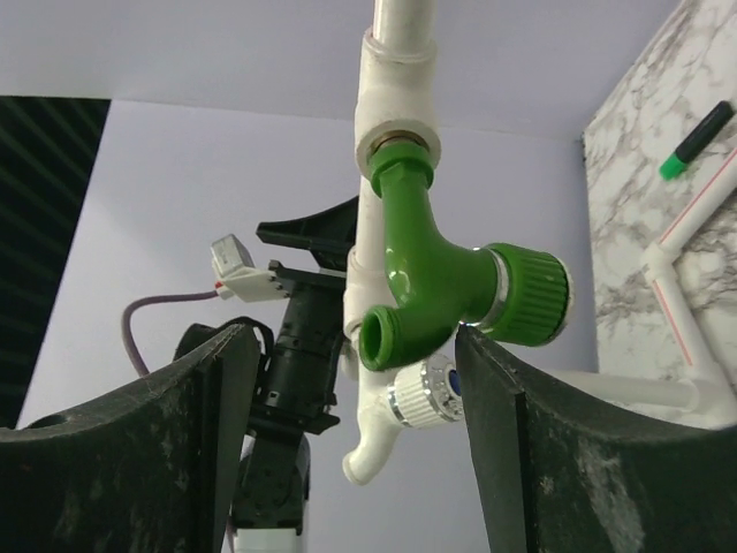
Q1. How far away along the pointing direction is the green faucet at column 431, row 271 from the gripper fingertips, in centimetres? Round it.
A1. 2 cm.

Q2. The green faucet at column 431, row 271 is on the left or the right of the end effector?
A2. Right.

